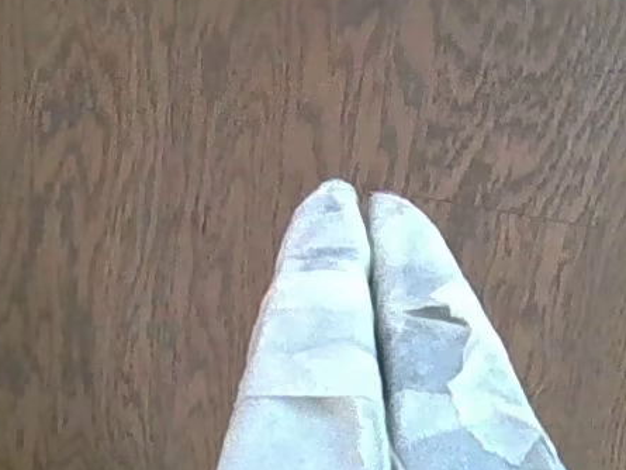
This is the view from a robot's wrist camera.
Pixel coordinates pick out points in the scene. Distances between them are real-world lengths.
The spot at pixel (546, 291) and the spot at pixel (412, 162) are 5.1 in apart.
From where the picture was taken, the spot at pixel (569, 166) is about 25.3 in away.
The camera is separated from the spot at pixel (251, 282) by 24.2 in.
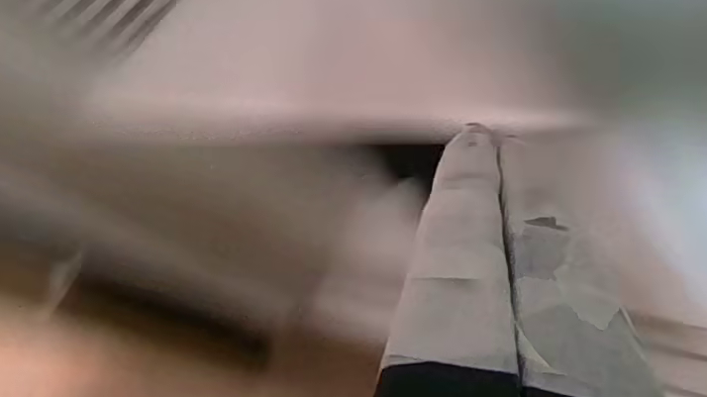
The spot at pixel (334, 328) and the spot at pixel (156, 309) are 11.4 in apart.
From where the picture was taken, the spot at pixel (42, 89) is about 28.5 in away.
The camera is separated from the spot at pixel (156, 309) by 38.9 in.
